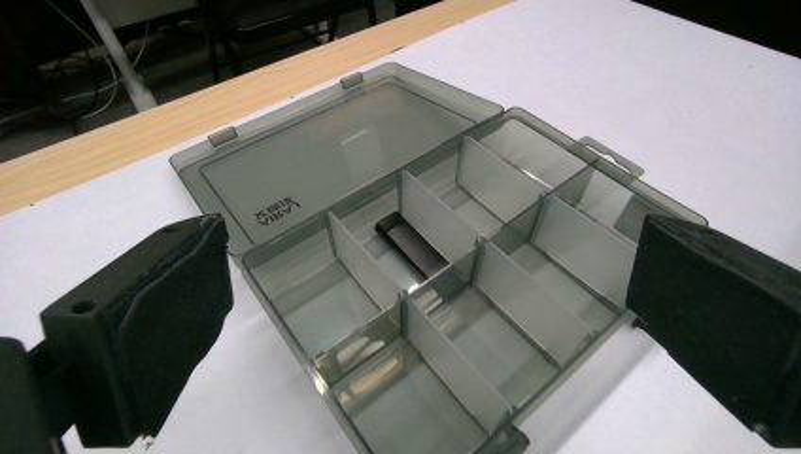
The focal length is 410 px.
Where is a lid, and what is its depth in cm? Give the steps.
Location: (271, 169)
Edges: (202, 208), (436, 79)
Apparent span = sqrt((436 - 202)**2 + (208 - 79)**2) = 267 px
Real span ~ 19.9 cm
Distance = focal length * real span / apparent span = 410 * 19.9 / 267 = 30.6 cm
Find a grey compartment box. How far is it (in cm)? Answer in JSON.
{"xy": [435, 354], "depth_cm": 18.2}
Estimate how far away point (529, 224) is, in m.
0.225
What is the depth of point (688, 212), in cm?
20.8
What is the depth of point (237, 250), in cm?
22.8
